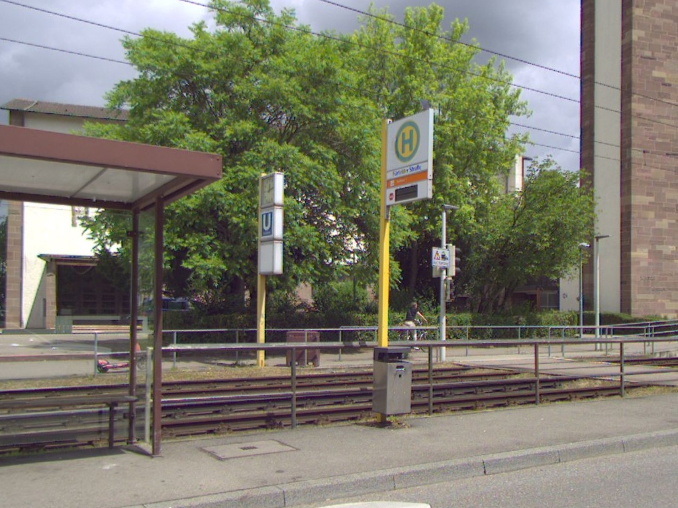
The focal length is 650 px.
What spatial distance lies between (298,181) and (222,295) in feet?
15.8

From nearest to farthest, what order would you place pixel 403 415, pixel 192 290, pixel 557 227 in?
pixel 403 415 < pixel 192 290 < pixel 557 227

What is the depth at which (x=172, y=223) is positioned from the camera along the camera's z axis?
16.6 metres

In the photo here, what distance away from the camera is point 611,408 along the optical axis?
27.5ft

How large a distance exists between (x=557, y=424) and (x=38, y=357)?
12.9 m

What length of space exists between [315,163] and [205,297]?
5.49m

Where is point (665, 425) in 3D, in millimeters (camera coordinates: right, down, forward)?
(3597, 1838, 7317)

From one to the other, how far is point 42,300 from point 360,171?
1087 inches

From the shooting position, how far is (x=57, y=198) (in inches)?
233

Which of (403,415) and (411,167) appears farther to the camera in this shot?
(403,415)

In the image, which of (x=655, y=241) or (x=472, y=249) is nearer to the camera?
(x=472, y=249)

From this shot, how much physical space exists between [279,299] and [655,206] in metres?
26.3

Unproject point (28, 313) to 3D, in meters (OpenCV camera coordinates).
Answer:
(-21.08, 3.90, 42.94)

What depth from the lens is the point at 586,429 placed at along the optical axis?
691cm

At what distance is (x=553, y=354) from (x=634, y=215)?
857 inches

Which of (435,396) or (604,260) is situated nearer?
(435,396)

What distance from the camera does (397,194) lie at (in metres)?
7.26

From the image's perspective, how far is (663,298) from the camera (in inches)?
1502

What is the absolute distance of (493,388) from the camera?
35.9 ft

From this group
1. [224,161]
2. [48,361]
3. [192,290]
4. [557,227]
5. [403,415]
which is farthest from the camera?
[557,227]

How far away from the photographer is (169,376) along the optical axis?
12493 millimetres

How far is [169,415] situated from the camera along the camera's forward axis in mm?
8882

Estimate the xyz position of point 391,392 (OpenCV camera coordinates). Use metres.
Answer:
(0.57, 1.46, 7.11)
